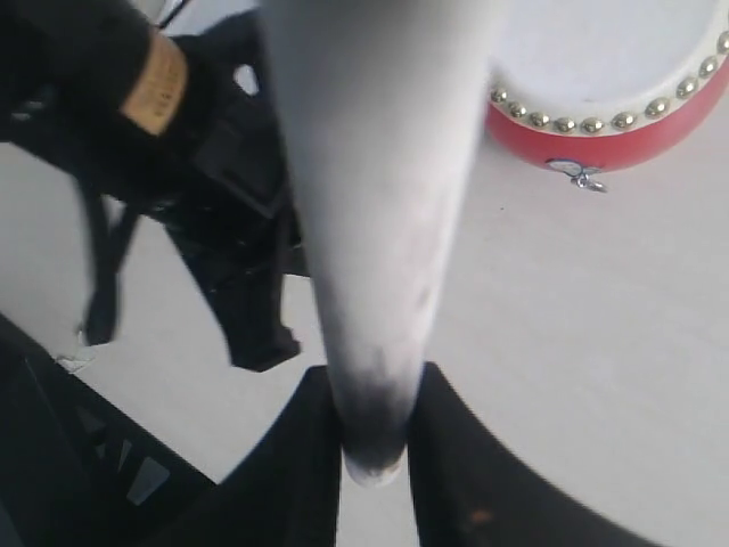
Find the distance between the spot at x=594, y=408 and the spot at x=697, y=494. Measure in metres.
Looks like 0.069 m.
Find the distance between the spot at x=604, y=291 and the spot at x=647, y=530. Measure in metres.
Looks like 0.139 m.
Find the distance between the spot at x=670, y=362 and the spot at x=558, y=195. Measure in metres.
Looks like 0.116 m.
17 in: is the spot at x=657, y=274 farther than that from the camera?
no
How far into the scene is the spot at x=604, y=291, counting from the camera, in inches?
Depth: 13.4 in.
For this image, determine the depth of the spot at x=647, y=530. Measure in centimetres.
About 32.7 cm from the camera.
